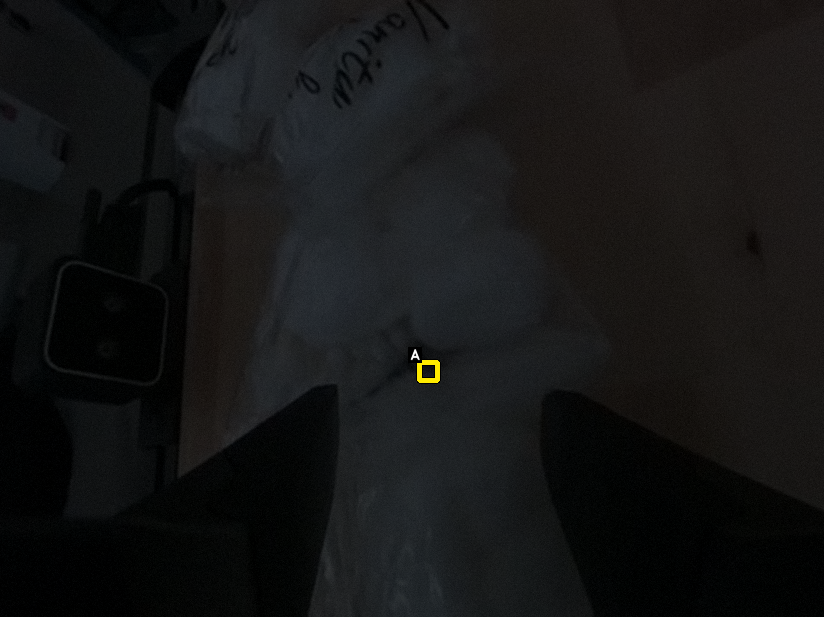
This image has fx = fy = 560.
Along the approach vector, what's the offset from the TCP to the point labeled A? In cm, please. 1.7 cm
